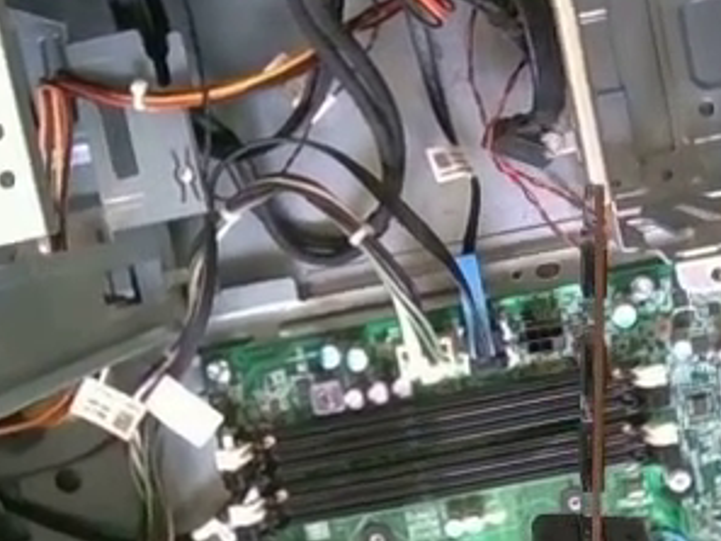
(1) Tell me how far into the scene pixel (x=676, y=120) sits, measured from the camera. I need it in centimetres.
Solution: 33.7
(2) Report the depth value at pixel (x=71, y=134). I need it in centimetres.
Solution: 34.5
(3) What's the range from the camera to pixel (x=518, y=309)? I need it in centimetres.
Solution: 34.1
